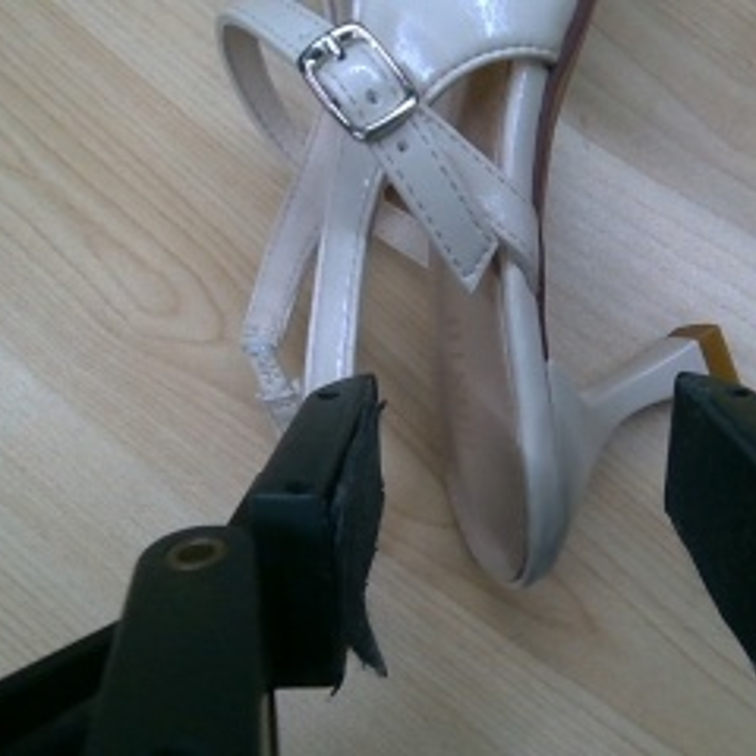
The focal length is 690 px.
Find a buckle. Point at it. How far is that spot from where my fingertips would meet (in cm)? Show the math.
Where the fingertips would meet: at (521, 430), depth ≈ 11.2 cm
Buckle: at (329, 48), depth ≈ 10.2 cm
Ahead = object depth - fingertip depth = 10.2 - 11.2 = -1.0 cm
Right of the fingertips ≈ -3.0 cm
Down from the fingertips ≈ -5.8 cm
Straight-line distance = sqrt(ahead^2 + right^2 + down^2) = sqrt((-1.0)^2 + (-3.0)^2 + (-5.8)^2) = 6.6 cm
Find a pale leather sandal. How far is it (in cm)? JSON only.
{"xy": [433, 74], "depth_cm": 11.2}
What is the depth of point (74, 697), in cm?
6.3
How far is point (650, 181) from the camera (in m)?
0.180
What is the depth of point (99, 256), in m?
0.173
